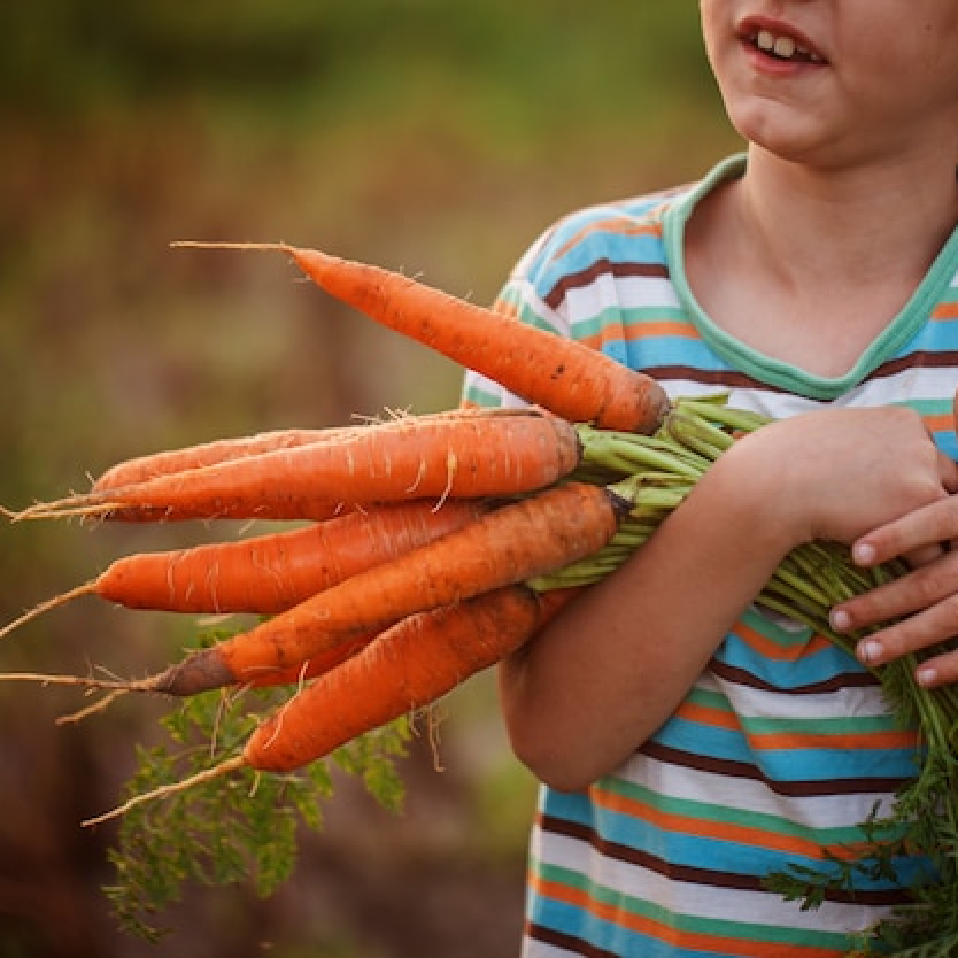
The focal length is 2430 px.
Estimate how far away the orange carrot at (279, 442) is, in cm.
102.6
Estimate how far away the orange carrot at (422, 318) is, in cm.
99.9
